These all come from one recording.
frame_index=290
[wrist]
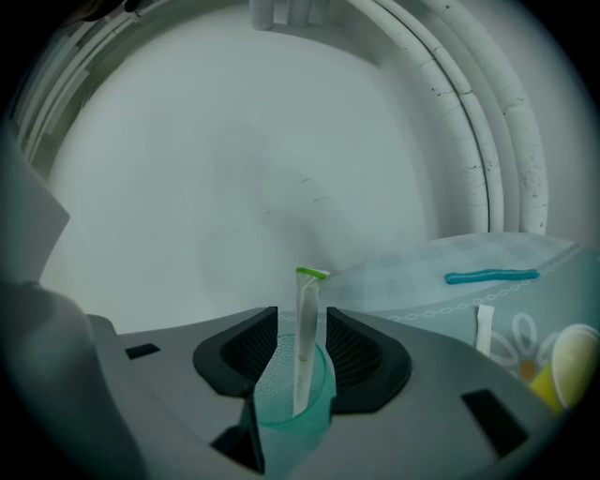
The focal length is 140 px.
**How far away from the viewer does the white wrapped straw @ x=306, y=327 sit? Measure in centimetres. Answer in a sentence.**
That's 10.3 cm.

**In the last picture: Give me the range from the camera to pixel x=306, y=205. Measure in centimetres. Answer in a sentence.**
It's about 47.9 cm away.

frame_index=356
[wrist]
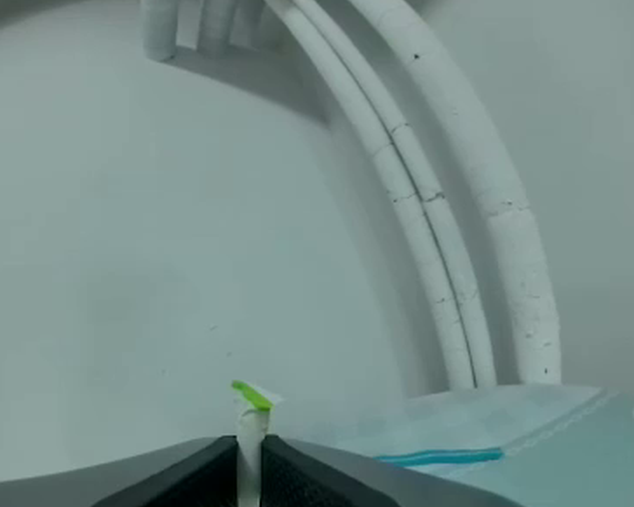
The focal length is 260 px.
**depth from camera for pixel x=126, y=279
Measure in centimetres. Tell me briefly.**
Around 53.5 cm.

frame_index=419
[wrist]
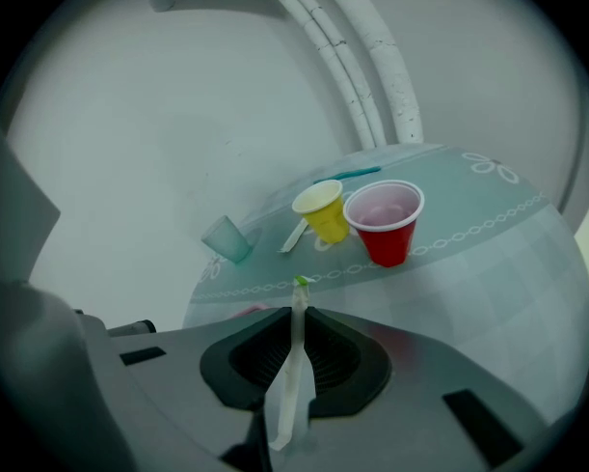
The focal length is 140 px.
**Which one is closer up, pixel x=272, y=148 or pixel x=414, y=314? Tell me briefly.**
Looks like pixel x=414, y=314.

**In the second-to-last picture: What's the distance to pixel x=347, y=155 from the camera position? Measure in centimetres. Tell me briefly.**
Somewhere near 94.7 cm.

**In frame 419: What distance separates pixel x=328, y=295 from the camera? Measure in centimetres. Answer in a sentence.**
That's 16.7 cm.

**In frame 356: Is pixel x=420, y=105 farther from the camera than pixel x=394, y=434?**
Yes.

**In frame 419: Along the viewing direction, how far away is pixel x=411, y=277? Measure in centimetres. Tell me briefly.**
About 12.7 cm.

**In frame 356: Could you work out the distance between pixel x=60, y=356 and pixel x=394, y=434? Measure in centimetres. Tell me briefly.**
approx 74.9 cm

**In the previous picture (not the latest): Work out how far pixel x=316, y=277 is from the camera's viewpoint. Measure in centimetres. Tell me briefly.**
77.8 cm or so.

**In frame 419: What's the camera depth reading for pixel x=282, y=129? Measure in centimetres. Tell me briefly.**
Estimated at 61.5 cm.

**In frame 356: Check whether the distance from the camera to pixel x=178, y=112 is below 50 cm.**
No.

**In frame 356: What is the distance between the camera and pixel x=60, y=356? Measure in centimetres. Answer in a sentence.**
It's roughly 39.9 cm from the lens.

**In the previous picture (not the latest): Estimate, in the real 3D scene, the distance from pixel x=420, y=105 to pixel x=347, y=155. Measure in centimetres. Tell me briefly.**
~45.3 cm

